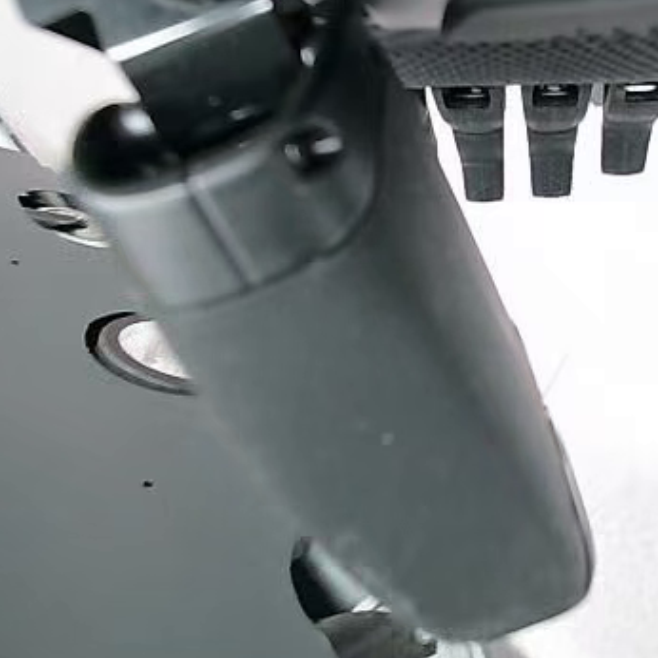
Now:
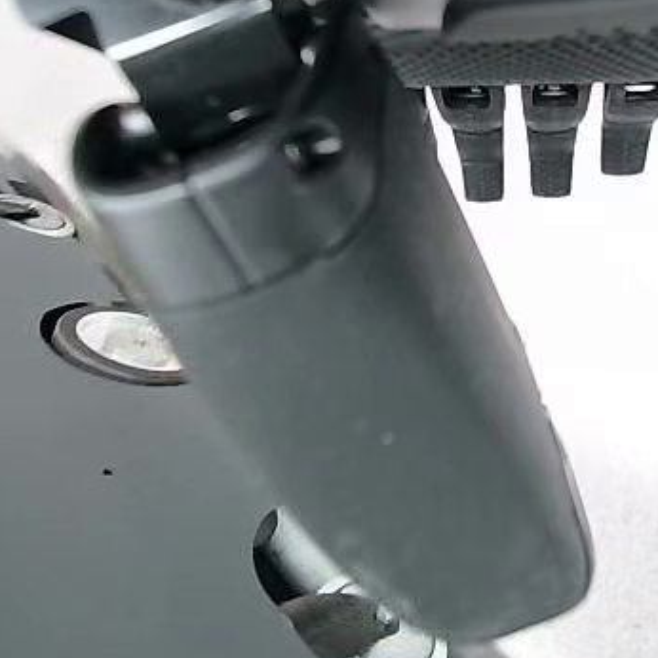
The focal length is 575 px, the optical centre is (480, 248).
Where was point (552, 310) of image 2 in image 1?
[593, 321]
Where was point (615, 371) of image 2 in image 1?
out of view
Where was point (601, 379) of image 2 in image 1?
[647, 393]
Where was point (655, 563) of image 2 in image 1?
out of view
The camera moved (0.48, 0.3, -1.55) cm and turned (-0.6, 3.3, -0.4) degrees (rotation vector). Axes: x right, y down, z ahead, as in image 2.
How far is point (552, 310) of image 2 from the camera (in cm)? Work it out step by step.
Match in image 1: (593, 321)
Lens distortion: small
With the camera's turn undone = (593, 321) rotated by (0.6, -3.3, 0.4) degrees = (558, 315)
Parallax in x = 558 - 552 = 6 px, too small to triangulate
Estimated depth ~ 57.9 cm
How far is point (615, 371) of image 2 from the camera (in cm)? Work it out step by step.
Match in image 1: out of view, so can't triangulate
Estimated depth ~ 54.4 cm
